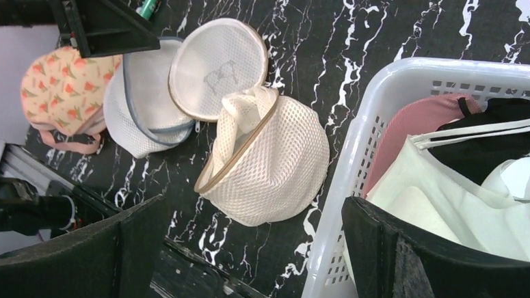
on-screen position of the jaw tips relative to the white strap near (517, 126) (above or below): below
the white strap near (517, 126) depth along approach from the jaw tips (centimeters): 7.7
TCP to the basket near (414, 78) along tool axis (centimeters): 13.3
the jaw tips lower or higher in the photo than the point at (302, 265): higher
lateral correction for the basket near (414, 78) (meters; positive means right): 0.133
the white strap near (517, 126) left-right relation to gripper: right
